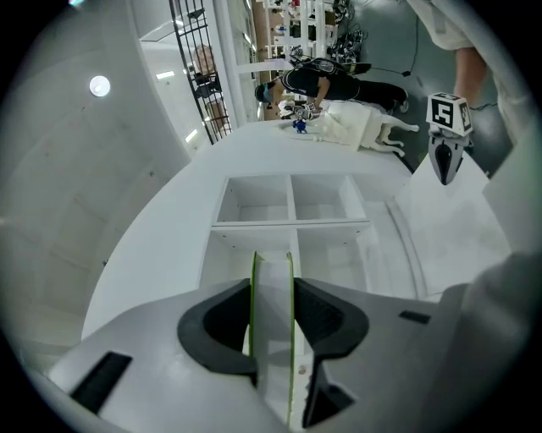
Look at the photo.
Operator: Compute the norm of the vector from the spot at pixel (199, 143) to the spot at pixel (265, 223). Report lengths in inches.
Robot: 227.4
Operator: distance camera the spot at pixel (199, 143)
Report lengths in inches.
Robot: 175.0
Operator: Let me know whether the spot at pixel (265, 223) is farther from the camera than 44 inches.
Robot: no
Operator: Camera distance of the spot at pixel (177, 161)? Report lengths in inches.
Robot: 162.1
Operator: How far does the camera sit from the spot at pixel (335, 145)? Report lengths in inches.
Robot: 48.6
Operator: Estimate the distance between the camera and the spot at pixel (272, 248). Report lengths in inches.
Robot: 24.2
